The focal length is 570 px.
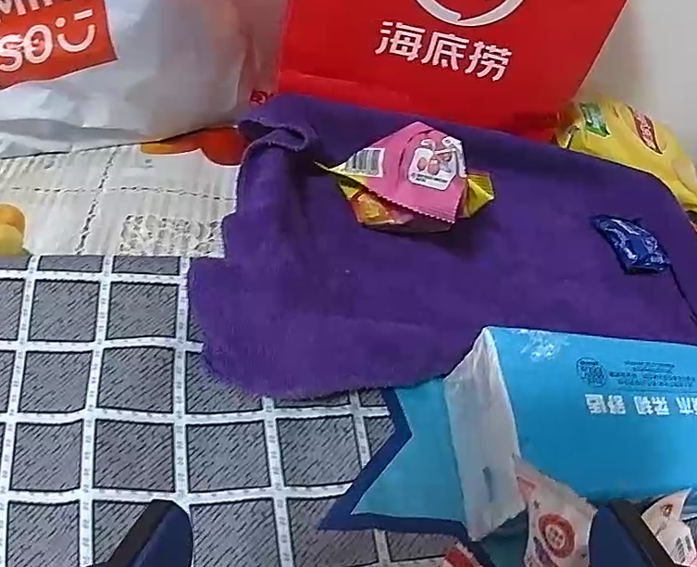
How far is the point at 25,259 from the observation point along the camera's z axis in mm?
273

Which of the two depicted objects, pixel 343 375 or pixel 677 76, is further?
pixel 677 76

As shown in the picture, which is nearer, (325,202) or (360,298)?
(360,298)

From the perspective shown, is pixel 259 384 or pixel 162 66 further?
pixel 162 66

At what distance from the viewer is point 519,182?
428 millimetres

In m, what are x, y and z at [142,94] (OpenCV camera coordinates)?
(-0.135, -0.125, 0.342)

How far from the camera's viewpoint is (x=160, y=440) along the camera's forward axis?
9.34 inches

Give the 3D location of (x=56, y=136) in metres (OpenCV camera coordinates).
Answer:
(-0.203, -0.107, 0.351)

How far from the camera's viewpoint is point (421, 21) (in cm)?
36.1

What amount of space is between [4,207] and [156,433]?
0.639 feet

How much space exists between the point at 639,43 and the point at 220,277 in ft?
1.59

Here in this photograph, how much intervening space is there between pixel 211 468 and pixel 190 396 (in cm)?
3.8

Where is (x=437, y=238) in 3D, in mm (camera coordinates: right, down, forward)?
(57, -29, 363)

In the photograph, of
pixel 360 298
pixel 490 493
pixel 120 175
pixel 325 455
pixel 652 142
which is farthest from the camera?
pixel 652 142

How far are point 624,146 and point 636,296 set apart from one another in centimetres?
16.2

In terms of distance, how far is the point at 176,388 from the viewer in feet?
0.84

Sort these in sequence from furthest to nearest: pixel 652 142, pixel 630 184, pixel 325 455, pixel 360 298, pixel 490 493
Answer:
pixel 652 142, pixel 630 184, pixel 360 298, pixel 325 455, pixel 490 493

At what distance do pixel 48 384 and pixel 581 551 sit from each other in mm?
236

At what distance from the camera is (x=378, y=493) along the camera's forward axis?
0.791 ft

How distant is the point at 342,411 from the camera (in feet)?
0.87

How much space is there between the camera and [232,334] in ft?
0.83

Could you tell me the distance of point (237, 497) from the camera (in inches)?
8.96

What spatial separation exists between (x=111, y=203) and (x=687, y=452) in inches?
13.75
